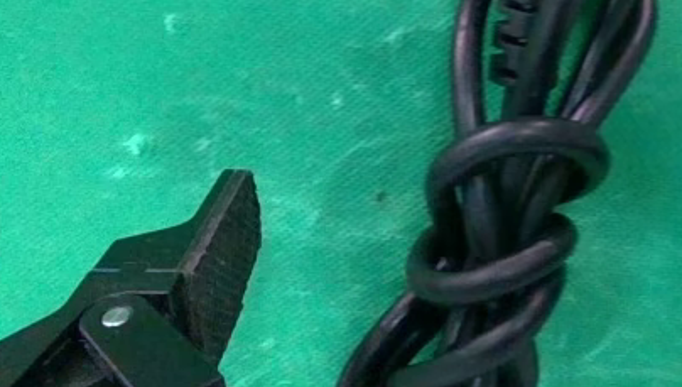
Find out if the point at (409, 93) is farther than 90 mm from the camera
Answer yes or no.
yes
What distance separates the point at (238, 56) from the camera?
168 mm, roughly.
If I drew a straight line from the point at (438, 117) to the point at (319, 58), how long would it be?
About 29 mm.
